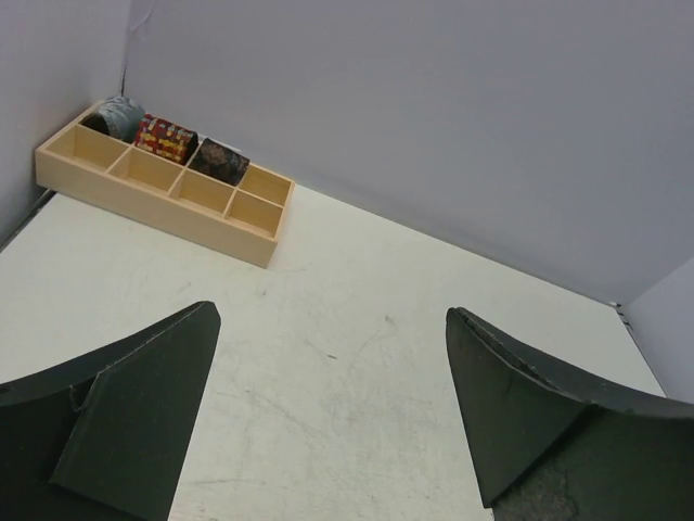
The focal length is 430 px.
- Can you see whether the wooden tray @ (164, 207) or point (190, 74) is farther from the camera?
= point (190, 74)
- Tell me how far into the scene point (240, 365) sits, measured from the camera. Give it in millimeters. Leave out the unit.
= 486
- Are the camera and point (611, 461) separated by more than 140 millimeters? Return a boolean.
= False
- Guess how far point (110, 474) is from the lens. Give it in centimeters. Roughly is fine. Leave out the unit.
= 8
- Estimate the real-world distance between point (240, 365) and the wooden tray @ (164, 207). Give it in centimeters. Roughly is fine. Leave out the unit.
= 23
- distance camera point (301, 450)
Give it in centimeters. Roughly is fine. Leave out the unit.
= 45
